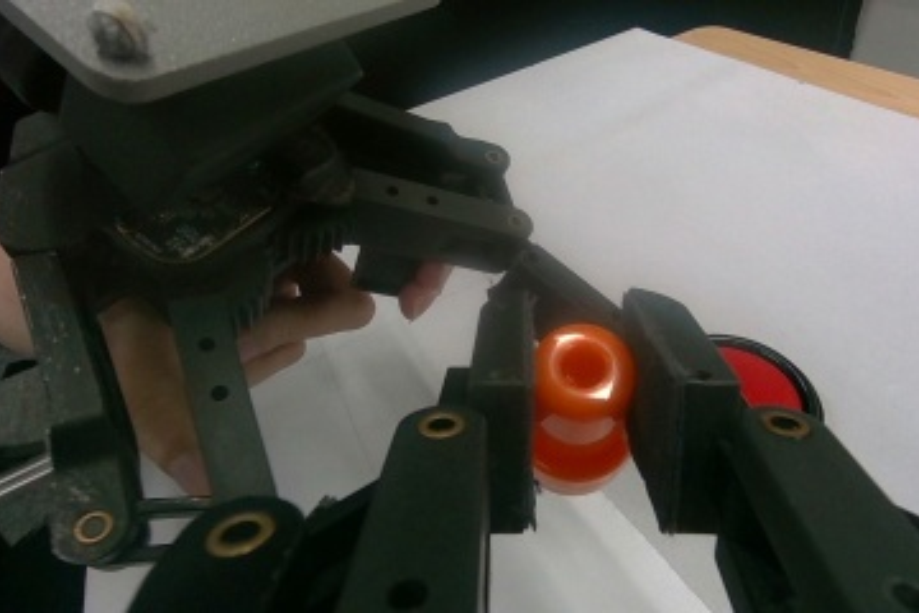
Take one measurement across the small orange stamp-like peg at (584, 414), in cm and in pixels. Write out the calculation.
True size ≈ 3.4 cm
Edge pixels: (582, 492), (587, 326)
Size in the image = sqrt((587 - 582)^2 + (492 - 326)^2) = 166 px
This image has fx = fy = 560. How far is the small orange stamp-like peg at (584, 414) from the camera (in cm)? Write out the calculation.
Distance from the camera = focal length * true size / size in the image = 560 * 3.4 / 166 = 11.5 cm
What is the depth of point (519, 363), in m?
0.093
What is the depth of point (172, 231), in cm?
8.8
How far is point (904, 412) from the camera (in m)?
0.207
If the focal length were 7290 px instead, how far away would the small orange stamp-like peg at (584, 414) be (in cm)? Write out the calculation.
Distance from the camera = focal length * true size / size in the image = 7290 * 3.4 / 166 = 149.3 cm
